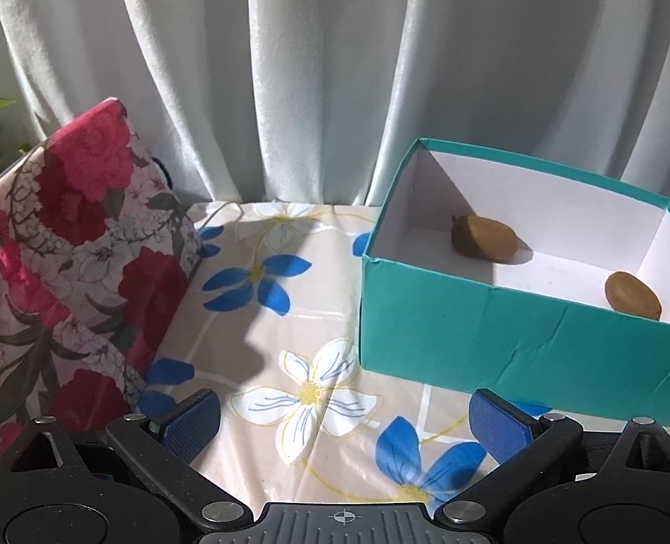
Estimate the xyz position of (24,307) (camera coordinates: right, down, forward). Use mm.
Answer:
(-200, 20, 208)

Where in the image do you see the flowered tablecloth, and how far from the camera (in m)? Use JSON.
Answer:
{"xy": [287, 316], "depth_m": 0.356}

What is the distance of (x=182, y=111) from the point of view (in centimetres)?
40.0

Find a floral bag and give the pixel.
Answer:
(41, 272)

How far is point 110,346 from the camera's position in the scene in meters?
0.268

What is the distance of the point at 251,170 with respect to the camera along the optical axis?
49.0 centimetres

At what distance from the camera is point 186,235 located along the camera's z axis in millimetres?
394

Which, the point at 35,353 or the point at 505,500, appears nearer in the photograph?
the point at 505,500

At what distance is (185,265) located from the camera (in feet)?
1.272

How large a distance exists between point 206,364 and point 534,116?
44.1cm

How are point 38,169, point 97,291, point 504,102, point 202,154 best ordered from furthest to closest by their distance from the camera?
point 202,154
point 504,102
point 97,291
point 38,169

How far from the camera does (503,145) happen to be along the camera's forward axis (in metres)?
0.448

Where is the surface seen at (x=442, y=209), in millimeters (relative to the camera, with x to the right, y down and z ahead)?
(115, -68, 428)

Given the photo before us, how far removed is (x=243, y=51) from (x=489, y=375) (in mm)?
398

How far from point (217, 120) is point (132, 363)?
0.295 metres

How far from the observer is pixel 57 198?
0.258 metres

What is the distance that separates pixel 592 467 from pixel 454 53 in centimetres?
39.9

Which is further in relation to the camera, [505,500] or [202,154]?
[202,154]

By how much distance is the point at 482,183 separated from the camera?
0.395m
